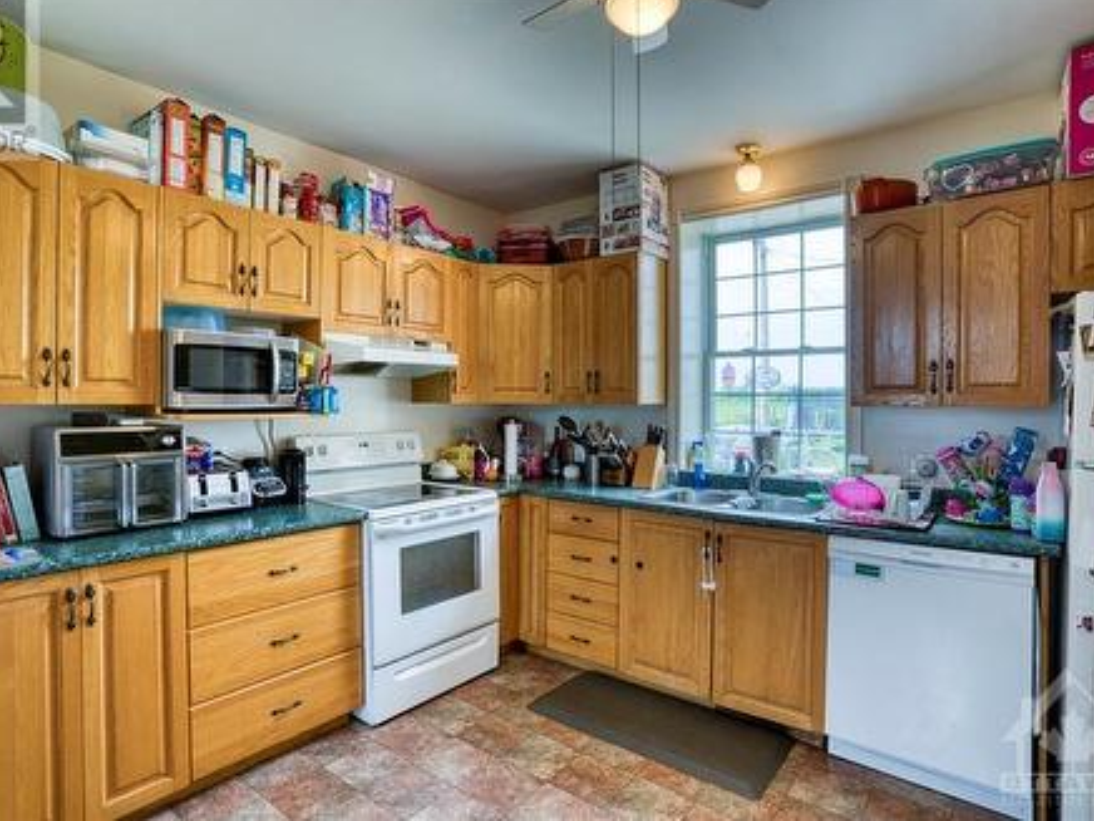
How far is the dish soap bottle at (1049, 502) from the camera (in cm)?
205.7
